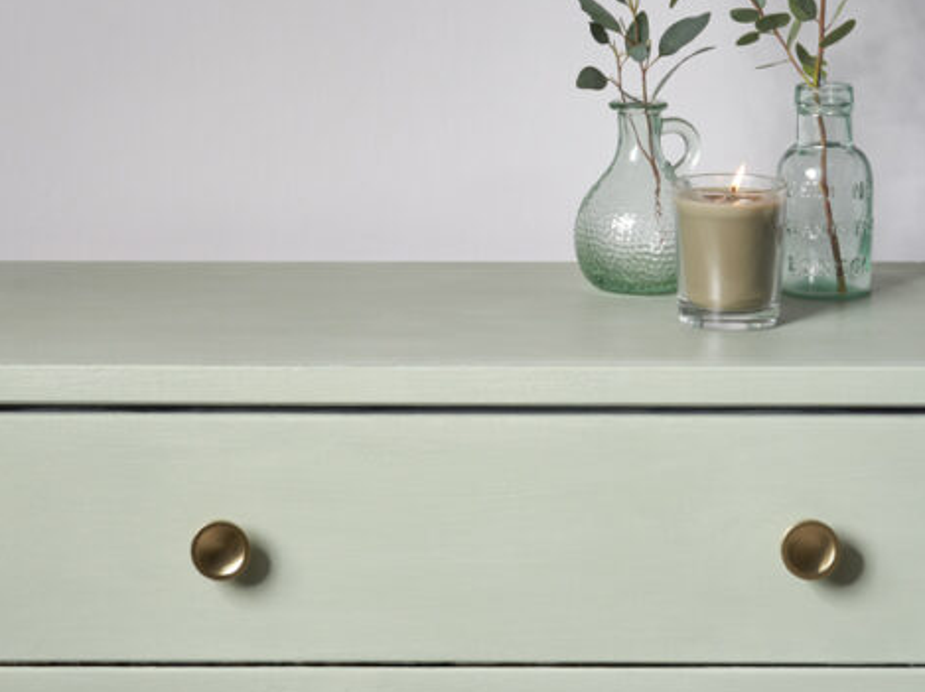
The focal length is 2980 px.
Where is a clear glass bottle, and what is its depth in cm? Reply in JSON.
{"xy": [827, 202], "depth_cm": 199.9}
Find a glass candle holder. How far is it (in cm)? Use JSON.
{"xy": [730, 251], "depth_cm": 188.0}
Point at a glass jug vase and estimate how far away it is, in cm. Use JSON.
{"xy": [636, 206], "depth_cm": 200.5}
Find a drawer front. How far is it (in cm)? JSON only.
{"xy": [513, 535], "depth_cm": 182.7}
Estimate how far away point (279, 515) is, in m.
1.830
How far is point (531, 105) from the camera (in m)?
2.226
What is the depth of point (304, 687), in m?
1.838
